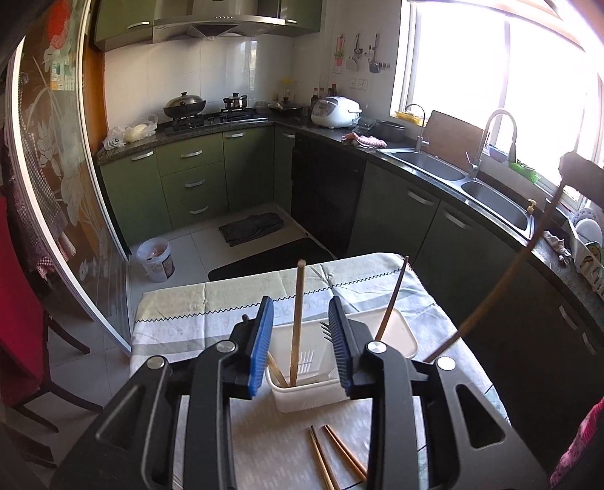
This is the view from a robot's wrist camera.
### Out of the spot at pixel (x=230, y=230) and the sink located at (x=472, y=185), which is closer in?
the sink located at (x=472, y=185)

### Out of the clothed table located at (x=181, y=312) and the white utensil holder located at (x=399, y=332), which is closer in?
the white utensil holder

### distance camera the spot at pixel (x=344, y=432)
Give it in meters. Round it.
~0.24 m

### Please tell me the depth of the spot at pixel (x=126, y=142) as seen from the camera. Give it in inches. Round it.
~45 in

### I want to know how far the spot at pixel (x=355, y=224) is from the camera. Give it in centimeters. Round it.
~122 cm

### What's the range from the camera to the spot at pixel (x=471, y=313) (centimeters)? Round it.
~73 cm

